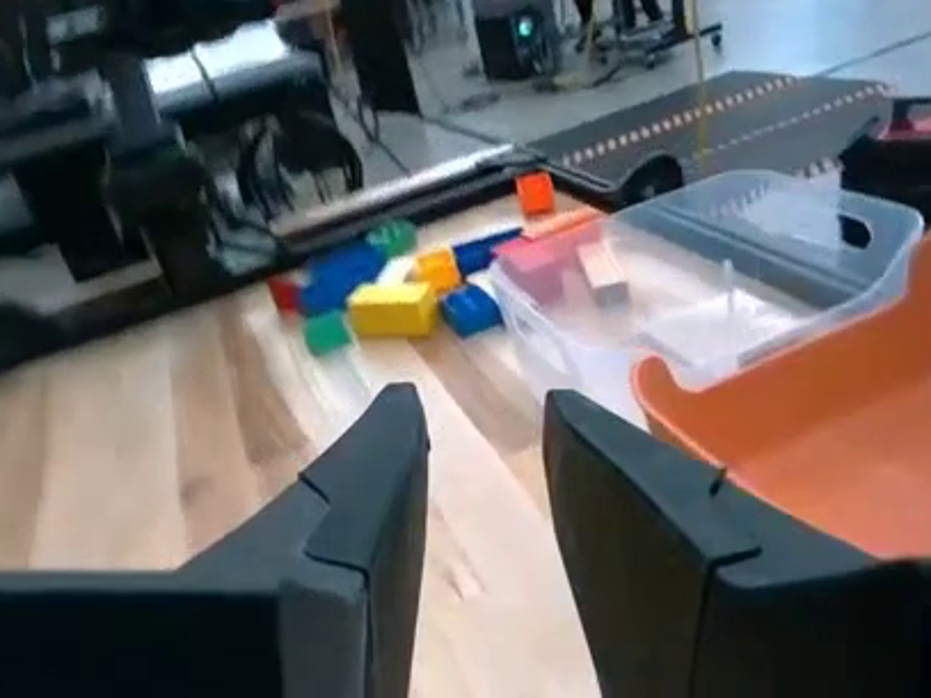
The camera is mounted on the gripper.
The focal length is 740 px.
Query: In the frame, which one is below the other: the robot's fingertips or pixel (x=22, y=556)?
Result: Pixel (x=22, y=556) appears below the robot's fingertips in the frame.
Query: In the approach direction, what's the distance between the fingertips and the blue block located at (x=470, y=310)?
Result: Roughly 15.6 in ahead of the tips.
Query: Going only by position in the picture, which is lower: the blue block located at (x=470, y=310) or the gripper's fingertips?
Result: The gripper's fingertips are lower in the picture.
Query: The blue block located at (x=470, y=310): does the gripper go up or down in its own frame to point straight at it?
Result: It's down in the gripper's frame.
